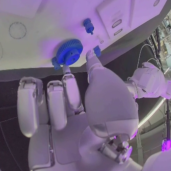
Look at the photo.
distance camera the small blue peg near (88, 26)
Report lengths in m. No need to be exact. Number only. 0.09
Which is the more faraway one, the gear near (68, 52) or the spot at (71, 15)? gear near (68, 52)
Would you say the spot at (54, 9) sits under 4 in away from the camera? yes
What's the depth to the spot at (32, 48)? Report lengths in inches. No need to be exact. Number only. 3
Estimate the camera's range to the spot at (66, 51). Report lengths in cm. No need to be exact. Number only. 12
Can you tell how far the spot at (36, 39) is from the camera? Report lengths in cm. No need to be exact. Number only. 7
